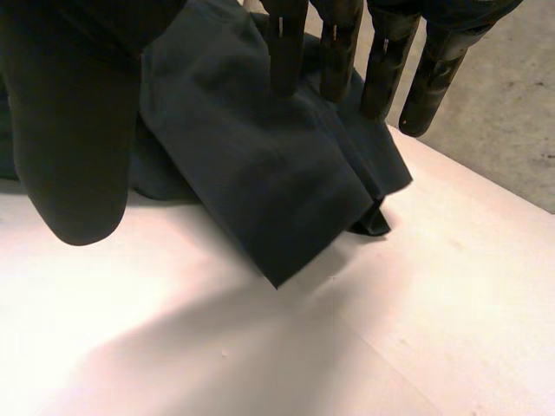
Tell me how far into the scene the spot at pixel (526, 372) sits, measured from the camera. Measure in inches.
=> roughly 12 inches
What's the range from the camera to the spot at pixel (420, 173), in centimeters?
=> roughly 57 centimeters
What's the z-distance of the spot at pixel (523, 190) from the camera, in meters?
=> roughly 0.59 meters
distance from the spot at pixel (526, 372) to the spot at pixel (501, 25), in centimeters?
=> roughly 53 centimeters
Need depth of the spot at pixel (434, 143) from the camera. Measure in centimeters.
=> roughly 67 centimeters
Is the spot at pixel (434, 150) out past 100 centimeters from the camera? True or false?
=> false
